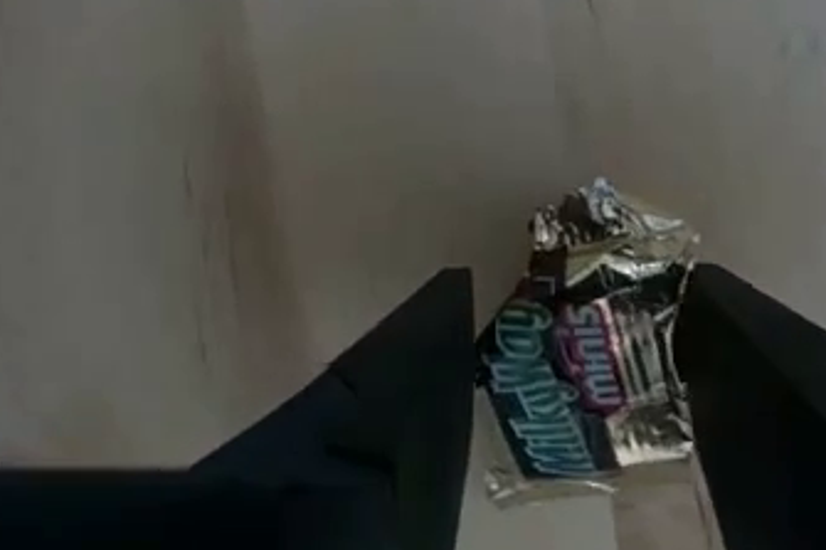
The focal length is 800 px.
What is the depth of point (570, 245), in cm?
10.2
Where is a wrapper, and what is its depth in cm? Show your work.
Position in the image: (578, 376)
Opposite edges: (582, 491), (589, 185)
Apparent size = √((589 − 582)² + (491 − 185)²) = 306 px
Physical size ≈ 4.0 cm
Distance = focal length × physical size / apparent size = 800 × 4.0 / 306 = 10.5 cm
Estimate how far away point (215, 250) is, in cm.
11.4
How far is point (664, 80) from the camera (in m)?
0.111
